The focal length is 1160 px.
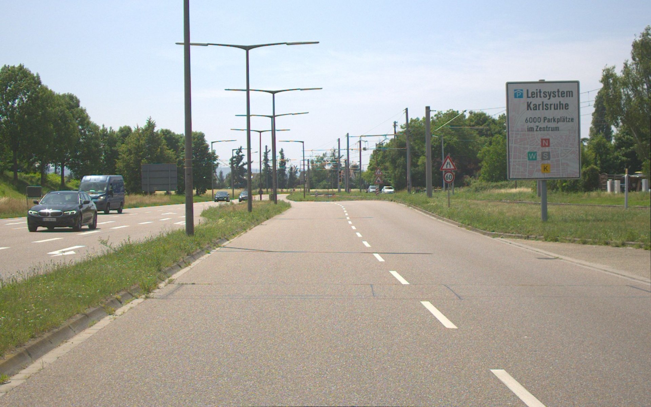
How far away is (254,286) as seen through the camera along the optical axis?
1847 cm

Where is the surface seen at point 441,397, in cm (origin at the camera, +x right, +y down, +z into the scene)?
(88, 146, 865)

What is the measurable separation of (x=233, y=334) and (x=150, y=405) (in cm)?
408

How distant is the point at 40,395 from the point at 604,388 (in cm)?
433

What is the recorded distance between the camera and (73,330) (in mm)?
11771

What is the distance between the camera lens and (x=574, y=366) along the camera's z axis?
10.2 m

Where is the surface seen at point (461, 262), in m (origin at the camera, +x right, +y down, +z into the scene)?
(2.94, 1.34, 24.75)

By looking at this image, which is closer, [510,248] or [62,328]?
[62,328]

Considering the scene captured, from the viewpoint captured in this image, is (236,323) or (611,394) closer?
(611,394)

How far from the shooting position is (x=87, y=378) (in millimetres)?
9409

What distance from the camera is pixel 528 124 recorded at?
3812 centimetres

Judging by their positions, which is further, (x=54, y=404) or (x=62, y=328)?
(x=62, y=328)

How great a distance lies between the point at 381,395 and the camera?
8742mm

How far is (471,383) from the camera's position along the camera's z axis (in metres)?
9.35

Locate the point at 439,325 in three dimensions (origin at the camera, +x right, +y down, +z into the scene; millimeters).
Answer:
(1322, 1419, 13177)

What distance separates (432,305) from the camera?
1544 cm

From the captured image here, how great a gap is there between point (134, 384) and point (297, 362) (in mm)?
1844

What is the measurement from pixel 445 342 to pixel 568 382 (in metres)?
2.45

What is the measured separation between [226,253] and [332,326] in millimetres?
14603

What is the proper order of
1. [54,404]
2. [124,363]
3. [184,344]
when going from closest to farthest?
[54,404], [124,363], [184,344]

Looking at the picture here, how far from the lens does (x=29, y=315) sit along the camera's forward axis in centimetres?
1185

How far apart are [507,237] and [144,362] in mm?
26379

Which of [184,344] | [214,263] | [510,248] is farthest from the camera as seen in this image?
[510,248]
